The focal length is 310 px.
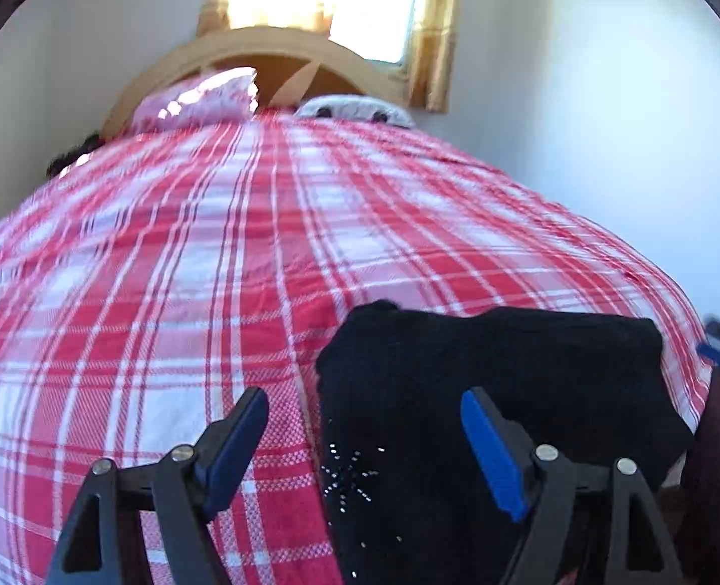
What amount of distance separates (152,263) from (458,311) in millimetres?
284

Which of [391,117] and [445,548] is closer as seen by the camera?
[445,548]

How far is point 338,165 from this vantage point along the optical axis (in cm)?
58.2

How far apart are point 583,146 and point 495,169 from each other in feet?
2.99

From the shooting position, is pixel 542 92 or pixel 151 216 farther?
pixel 542 92

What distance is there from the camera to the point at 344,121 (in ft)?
4.01

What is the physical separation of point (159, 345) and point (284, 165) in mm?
462

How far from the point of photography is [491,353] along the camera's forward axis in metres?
0.15

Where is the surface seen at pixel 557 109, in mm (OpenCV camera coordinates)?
(1172, -1126, 1314)

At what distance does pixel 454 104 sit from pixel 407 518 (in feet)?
7.21

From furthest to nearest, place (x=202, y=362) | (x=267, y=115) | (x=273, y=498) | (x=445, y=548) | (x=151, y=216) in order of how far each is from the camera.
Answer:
(x=267, y=115), (x=151, y=216), (x=202, y=362), (x=273, y=498), (x=445, y=548)

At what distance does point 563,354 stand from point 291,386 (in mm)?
162

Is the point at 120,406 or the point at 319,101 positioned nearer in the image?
the point at 120,406

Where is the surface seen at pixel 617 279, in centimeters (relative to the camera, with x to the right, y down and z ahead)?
(34.8, -2.4, 30.7)

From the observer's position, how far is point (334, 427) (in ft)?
0.43

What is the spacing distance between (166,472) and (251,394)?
0.147ft

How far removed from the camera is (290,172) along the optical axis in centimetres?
51.3

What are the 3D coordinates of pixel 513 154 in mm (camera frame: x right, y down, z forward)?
(1022, -940, 1727)

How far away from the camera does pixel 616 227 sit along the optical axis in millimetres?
1143

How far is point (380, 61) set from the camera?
59.59 inches

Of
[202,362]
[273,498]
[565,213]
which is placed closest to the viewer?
[273,498]

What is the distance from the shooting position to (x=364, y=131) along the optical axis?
1034mm

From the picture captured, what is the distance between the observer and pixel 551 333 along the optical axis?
6.03 inches
